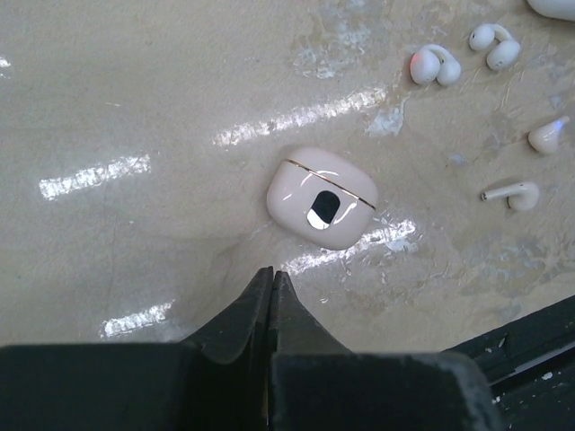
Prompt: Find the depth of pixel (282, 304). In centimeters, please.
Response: 9.9cm

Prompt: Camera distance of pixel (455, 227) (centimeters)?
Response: 20.6cm

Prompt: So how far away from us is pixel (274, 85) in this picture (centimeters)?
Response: 18.3cm

